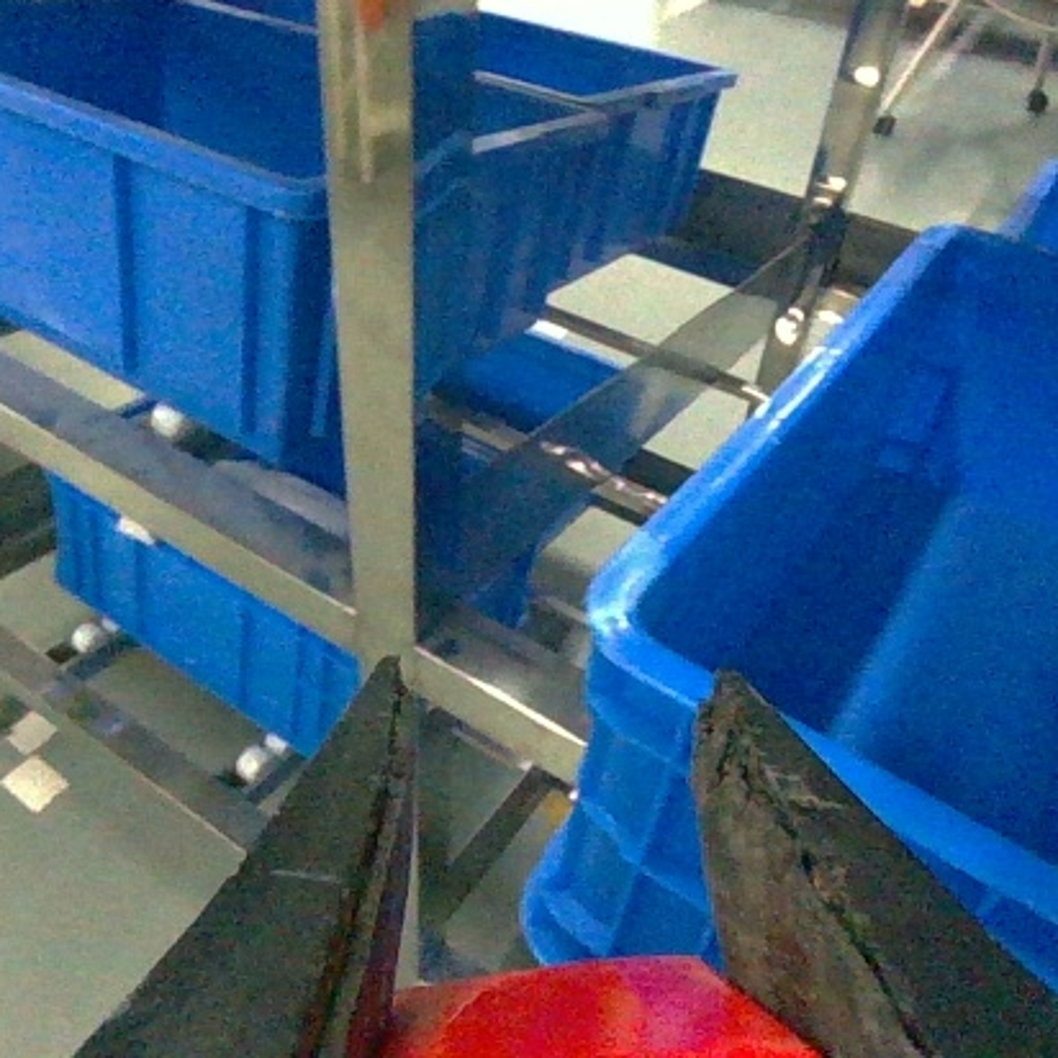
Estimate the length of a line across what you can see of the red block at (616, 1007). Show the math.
Actual span ~ 3.1 cm
Edges: (394, 1007), (761, 1007)
Span in the image = 761 - 394 = 367 px
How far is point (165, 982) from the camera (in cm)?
6.3
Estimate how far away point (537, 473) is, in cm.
61.1
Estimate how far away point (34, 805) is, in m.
1.166
